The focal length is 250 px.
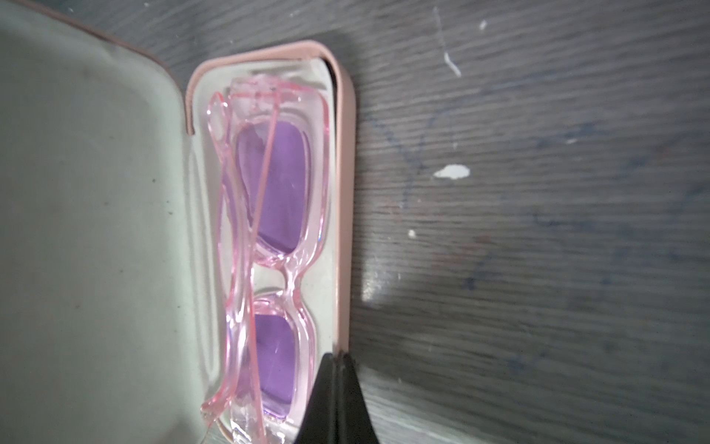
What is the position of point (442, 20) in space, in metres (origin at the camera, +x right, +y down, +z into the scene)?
(0.028, -0.054, 0.071)

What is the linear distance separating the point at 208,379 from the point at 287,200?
10.5 cm

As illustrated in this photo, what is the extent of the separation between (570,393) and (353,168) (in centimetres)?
9.4

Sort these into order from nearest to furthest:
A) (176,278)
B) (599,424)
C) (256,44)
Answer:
(599,424) → (256,44) → (176,278)

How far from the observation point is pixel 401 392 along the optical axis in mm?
98

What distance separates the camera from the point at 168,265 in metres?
0.121

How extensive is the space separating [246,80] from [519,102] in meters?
0.092

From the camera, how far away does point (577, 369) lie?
7.3 cm

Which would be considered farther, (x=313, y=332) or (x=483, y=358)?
(x=313, y=332)

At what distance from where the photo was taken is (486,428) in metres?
0.087

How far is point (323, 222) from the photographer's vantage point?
0.314 ft

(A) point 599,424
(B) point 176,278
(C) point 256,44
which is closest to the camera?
(A) point 599,424

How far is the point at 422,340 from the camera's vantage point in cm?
9.1

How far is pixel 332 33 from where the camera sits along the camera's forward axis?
84mm

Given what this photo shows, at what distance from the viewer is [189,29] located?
106 mm

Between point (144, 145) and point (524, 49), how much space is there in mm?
141

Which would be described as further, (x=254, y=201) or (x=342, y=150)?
(x=254, y=201)

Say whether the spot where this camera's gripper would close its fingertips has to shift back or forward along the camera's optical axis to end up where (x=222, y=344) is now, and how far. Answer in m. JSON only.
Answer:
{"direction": "forward", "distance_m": 0.030}

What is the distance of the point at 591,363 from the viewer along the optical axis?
71 millimetres

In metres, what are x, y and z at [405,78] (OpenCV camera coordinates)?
(0.019, -0.042, 0.078)

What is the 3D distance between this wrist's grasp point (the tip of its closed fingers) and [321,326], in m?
0.018

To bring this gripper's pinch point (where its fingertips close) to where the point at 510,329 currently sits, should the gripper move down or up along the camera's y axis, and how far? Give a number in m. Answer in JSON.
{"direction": "up", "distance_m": 0.019}

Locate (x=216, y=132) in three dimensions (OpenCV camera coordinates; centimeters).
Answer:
(-5.4, -3.5, 10.4)

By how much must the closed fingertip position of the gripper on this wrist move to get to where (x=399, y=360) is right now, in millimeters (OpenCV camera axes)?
(20, -1, 1)

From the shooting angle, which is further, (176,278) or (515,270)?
(176,278)

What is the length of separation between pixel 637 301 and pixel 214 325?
15.7 cm

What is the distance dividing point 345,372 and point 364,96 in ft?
0.280
